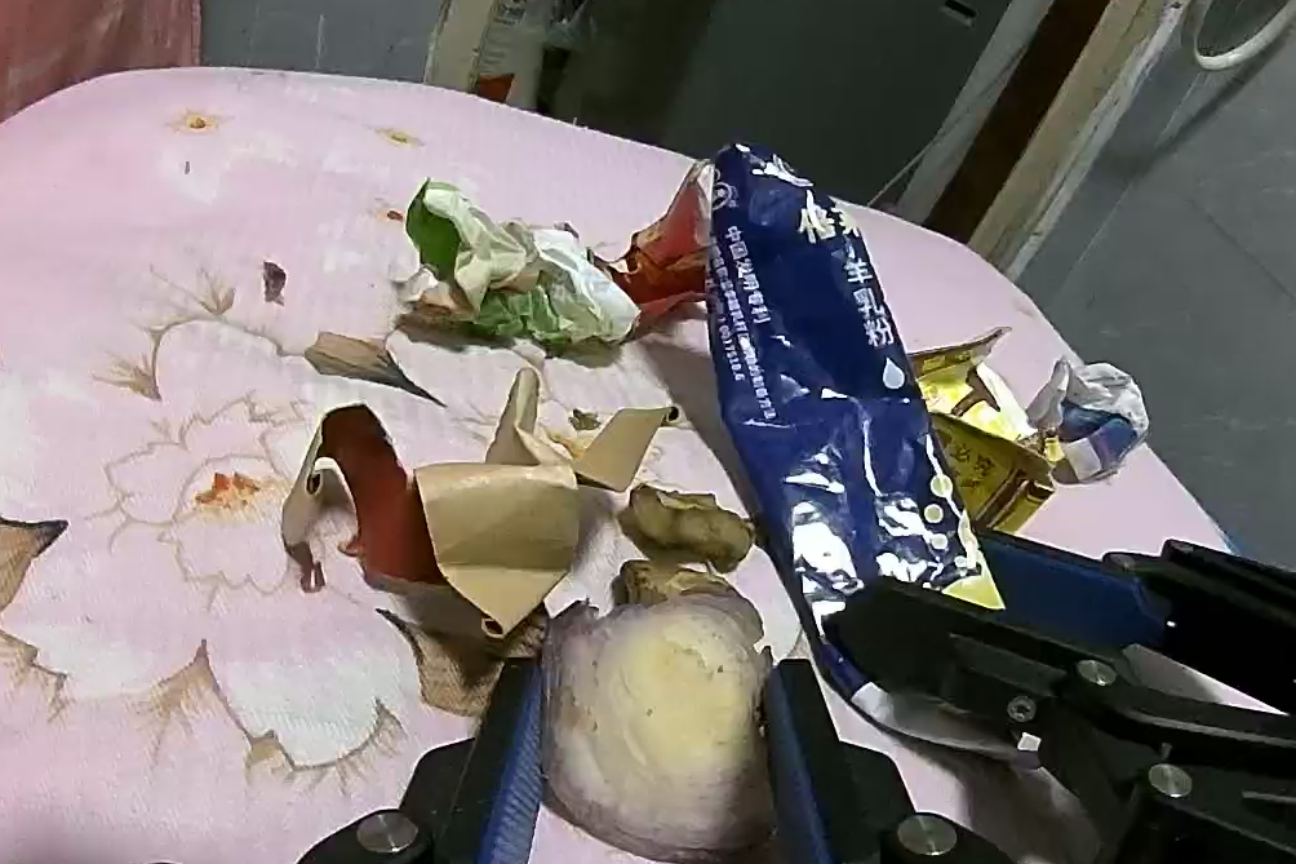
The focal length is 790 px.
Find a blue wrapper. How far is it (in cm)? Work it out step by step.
Location: (828, 424)
Edge pixels: (732, 443), (913, 374)
Apparent span = √((913 - 732)² + (443 - 374)²) = 194 px
Real span ≈ 4.3 cm
Depth = focal length × real span / apparent span = 790 × 4.3 / 194 = 17.5 cm
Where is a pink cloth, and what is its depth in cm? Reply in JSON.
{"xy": [3, 646], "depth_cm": 8.6}
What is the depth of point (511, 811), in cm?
8.8
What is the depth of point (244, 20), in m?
0.511
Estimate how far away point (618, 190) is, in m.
0.273
